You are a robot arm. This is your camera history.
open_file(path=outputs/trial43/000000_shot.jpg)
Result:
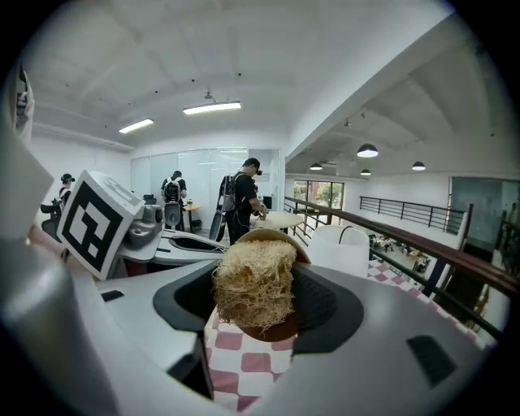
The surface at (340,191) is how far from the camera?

~6.60 m

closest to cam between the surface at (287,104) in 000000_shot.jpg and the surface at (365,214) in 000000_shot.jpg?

The surface at (287,104) in 000000_shot.jpg

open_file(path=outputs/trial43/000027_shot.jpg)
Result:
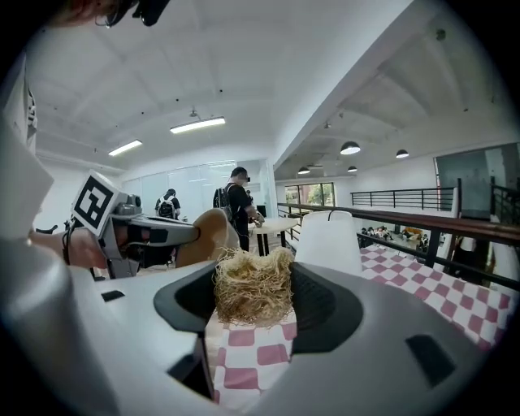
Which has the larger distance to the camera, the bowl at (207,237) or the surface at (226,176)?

The surface at (226,176)

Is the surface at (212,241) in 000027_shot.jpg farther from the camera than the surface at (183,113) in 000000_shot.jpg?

No

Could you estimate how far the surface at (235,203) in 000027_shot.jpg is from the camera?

~1.52 m

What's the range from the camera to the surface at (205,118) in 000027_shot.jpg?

~2.80 m

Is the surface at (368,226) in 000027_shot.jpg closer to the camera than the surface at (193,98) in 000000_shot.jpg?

No

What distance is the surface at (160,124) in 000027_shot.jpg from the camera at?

~2.60 m

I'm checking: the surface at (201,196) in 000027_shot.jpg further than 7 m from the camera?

No

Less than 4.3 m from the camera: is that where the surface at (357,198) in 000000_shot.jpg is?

No

